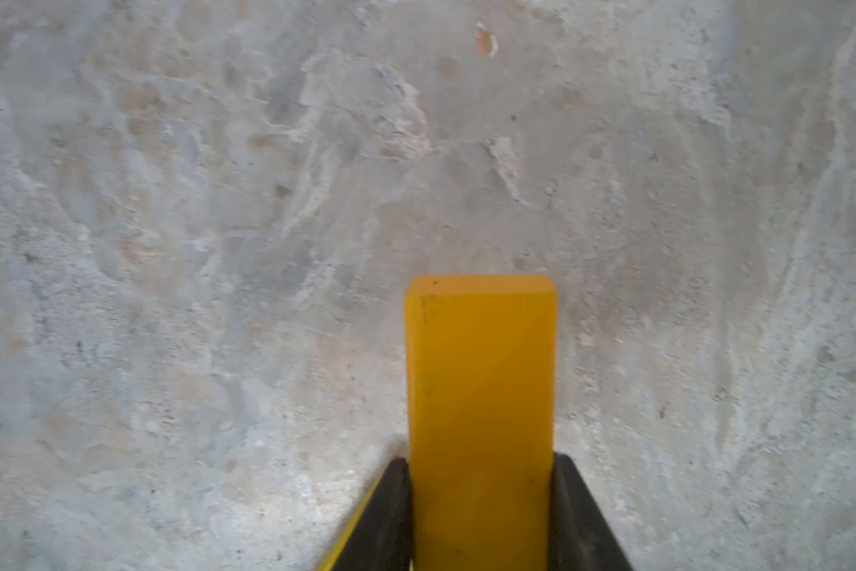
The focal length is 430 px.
To line the hand up with the yellow block at (481, 322), how far left or right, and how far up or down? I need it in centimeters. Count right and up as positive.
0.1, 3.8

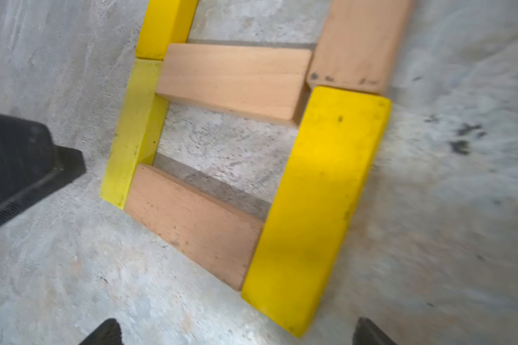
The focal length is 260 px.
To line the hand up with the yellow block at (344, 120), how far left or right, and how far up or down? I need it in centimeters. Positive means right and up.
4.2, 6.2

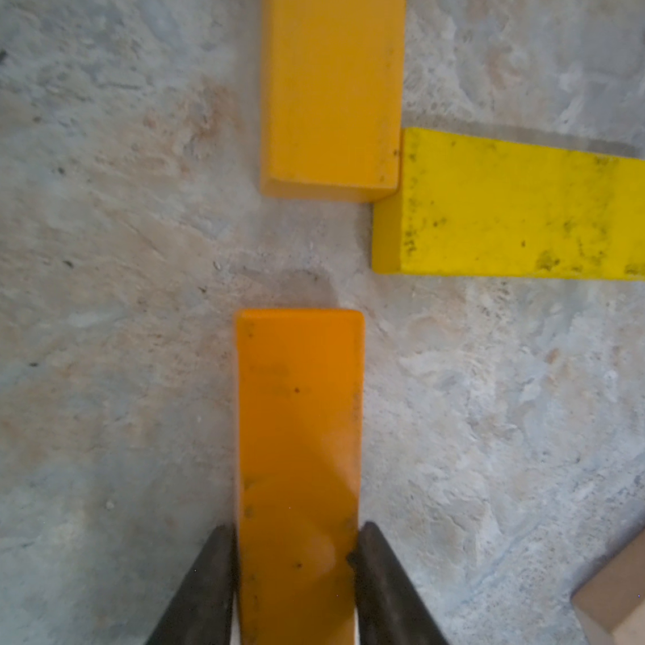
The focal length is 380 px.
To line the hand up with the orange block at (294, 618), how far left or right, and how far up or down? I need it in centimeters. Use signs: + is right and up.
0.0, -0.4

